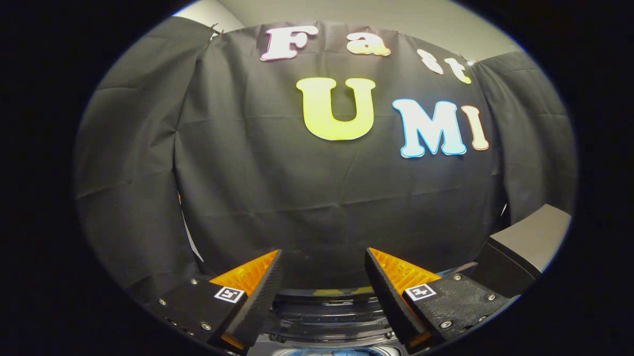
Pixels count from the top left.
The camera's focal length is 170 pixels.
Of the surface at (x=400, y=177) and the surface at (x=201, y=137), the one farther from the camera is the surface at (x=400, y=177).
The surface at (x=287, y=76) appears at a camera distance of 60 centimeters.
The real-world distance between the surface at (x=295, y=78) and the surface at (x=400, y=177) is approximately 65 centimeters.
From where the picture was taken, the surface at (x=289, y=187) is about 62 centimeters away.
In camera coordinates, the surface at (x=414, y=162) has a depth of 64 centimeters.
